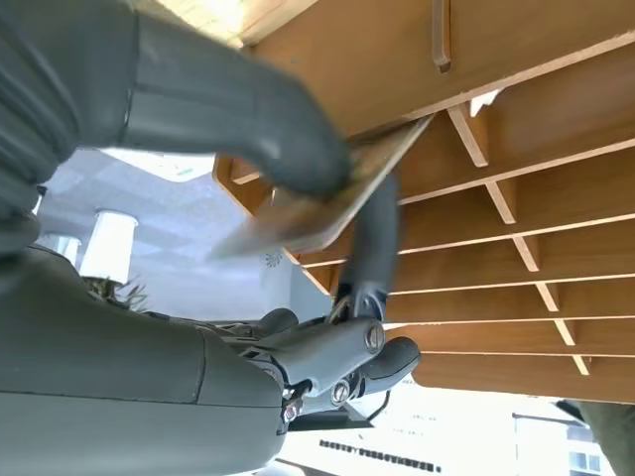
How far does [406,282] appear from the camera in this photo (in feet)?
0.674

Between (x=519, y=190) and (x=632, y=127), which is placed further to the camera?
(x=519, y=190)

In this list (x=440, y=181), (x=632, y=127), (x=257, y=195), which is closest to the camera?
(x=632, y=127)

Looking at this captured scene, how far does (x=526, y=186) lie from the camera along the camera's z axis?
0.147 meters

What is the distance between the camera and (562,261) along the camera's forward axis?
157mm

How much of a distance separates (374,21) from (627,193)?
95 millimetres

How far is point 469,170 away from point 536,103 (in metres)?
0.026

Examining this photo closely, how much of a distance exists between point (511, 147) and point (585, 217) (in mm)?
32

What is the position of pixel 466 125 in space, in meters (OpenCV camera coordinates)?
(0.041, -0.031, 0.121)

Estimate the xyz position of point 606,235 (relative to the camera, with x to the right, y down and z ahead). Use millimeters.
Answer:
(100, -1, 149)

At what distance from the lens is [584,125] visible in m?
0.115

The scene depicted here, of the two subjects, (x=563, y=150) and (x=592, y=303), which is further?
(x=592, y=303)

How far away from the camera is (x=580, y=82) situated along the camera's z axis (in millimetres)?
119

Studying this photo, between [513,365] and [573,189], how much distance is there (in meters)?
0.131

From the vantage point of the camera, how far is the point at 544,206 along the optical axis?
141 millimetres

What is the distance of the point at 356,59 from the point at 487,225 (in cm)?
7.3

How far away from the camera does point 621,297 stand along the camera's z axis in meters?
0.163

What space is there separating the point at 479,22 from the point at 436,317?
5.60 inches

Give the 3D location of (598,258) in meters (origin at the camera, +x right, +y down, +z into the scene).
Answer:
(0.097, 0.007, 0.149)

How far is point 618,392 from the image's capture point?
19.9cm

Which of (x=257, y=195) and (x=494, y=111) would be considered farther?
(x=257, y=195)

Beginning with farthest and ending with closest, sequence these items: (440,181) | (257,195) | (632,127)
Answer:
(257,195), (440,181), (632,127)

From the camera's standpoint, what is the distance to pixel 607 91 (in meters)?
0.113
